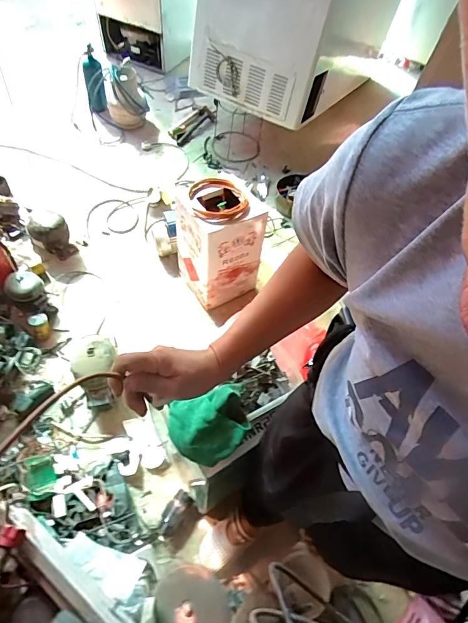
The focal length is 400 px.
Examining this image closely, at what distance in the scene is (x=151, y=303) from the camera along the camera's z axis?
5.607ft

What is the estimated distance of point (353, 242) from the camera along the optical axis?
26.6 cm

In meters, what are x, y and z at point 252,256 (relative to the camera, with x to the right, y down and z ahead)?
(0.071, -0.215, 1.523)

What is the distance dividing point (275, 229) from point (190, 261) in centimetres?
57.5

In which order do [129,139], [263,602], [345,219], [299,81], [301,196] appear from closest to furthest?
[345,219], [301,196], [263,602], [299,81], [129,139]

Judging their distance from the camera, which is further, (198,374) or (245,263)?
(245,263)

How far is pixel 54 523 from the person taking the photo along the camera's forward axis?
43.45 inches

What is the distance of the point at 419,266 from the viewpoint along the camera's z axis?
0.23m

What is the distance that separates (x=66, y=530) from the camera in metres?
1.11

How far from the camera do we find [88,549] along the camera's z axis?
39.71 inches

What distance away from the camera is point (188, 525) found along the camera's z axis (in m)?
1.19

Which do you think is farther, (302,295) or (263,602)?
(263,602)

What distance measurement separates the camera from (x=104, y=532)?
3.650 feet

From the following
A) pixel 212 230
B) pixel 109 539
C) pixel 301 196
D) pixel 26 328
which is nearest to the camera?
pixel 301 196

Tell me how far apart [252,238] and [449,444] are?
122.5 centimetres

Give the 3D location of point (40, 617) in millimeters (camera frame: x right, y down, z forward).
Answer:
(-276, 434, 577)

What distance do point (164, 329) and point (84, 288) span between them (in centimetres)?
37.9

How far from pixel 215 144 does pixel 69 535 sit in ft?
6.45

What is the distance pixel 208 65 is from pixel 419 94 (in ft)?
6.33

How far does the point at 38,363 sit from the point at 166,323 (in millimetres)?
503

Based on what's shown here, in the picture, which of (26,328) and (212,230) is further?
(26,328)

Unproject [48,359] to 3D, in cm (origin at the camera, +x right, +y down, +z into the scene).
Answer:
(-68.1, 17.3, 145.5)

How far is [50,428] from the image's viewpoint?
1.30m
